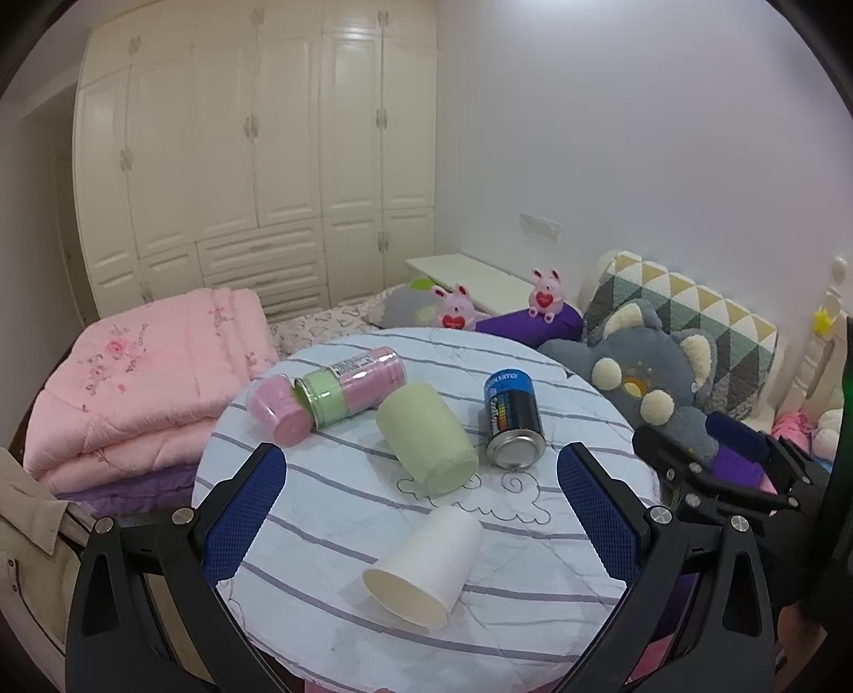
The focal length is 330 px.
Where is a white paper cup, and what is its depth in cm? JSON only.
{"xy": [419, 581], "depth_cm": 17.0}
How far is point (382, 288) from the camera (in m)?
2.243
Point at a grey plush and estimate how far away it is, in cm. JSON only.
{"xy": [646, 354], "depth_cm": 72.4}
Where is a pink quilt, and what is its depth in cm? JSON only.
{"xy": [137, 398], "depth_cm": 60.9}
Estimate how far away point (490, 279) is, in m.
1.624
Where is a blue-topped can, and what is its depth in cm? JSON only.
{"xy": [516, 441], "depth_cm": 31.0}
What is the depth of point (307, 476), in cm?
32.2
